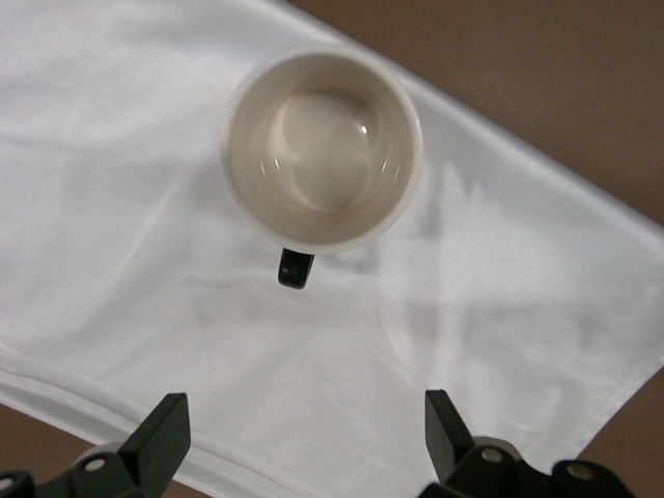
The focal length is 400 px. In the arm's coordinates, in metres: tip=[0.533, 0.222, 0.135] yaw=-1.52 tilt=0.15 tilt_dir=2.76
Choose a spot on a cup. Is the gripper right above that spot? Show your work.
Cup: pixel (322, 135)
Spot straight below the gripper: (329, 286)
Offset right in the picture ≈ -0.004 m
Offset up in the picture ≈ 0.106 m
Picture right, in the arm's axes = (cos(yaw), sin(yaw)) = (cos(-1.52), sin(-1.52)) = (0.051, -0.999)
Picture up, in the arm's axes = (-sin(yaw), cos(yaw)) = (0.999, 0.051)
Move = offset right × picture right + offset up × picture up = -0.004 × (0.051, -0.999) + 0.106 × (0.999, 0.051) = (0.106, 0.009) m
New position = tip + move = (0.533, 0.222) + (0.106, 0.009) = (0.639, 0.231) m
Length of the move = √(0.106² + 0.009²) = 0.106 m
Lined up (within 0.02 m)? 0.106 ≥ 0.02, so no
